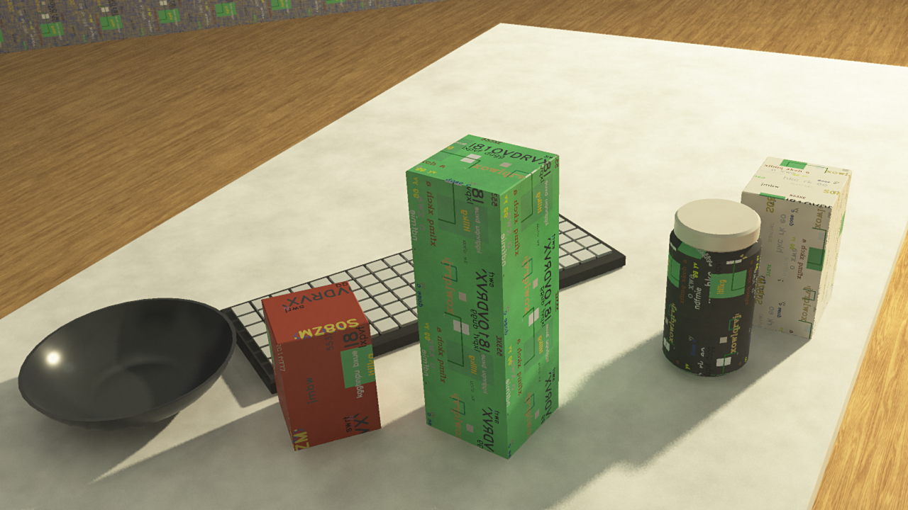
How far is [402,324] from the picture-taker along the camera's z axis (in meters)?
0.83

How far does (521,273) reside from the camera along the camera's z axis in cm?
64.4

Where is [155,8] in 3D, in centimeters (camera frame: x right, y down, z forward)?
(-119.5, -99.0, 389.7)

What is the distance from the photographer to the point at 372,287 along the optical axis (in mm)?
887

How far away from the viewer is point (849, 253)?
36.58 inches

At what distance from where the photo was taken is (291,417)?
0.70 metres

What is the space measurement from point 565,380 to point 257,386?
25.0 cm

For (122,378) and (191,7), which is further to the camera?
(191,7)

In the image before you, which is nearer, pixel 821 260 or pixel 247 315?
pixel 821 260

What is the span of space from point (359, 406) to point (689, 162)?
575 mm

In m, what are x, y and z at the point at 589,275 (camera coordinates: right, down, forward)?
(0.127, 0.020, 0.909)

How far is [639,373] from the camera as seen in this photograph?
0.78 metres

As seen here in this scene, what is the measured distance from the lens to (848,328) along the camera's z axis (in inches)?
32.33

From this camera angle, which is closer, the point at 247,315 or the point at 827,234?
the point at 827,234

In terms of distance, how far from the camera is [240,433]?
742 millimetres

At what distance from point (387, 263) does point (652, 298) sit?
0.817ft

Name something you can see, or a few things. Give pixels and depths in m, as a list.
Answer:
- bowl [128, 363]: 0.823 m

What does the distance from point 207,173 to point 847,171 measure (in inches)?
85.33
